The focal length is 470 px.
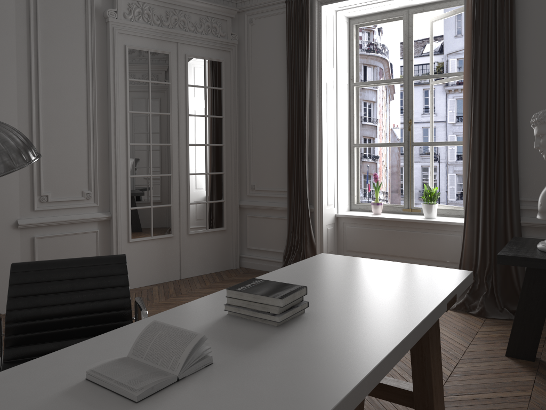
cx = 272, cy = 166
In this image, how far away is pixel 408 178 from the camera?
5340mm

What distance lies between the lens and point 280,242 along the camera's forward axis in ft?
18.1

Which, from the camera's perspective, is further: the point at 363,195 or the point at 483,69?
the point at 363,195

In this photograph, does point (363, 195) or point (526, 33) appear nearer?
point (526, 33)

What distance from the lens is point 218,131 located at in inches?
220

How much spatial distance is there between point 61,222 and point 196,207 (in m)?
1.47

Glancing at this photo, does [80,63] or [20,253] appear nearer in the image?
[20,253]

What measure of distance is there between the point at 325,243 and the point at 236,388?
160 inches

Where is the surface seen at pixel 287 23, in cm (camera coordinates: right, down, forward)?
(16, -161, 530)

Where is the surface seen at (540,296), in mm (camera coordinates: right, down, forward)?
(1739, 842, 3060)

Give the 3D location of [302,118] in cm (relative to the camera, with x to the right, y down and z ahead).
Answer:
(33, -54, 521)

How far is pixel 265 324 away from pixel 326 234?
11.8ft

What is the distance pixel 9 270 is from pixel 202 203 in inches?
80.3

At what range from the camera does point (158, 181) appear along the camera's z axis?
5088 mm

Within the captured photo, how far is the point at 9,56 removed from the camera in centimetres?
419

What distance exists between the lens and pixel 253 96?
571cm

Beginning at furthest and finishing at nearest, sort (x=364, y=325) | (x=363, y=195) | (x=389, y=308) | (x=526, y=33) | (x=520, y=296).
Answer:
(x=363, y=195), (x=526, y=33), (x=520, y=296), (x=389, y=308), (x=364, y=325)

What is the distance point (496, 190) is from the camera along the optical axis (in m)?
4.06

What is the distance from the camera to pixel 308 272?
2497 mm

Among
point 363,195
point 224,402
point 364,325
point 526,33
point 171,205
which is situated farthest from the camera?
point 363,195

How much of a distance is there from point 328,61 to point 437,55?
3449 mm

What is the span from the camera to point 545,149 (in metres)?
2.97

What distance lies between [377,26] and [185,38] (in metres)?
4.29
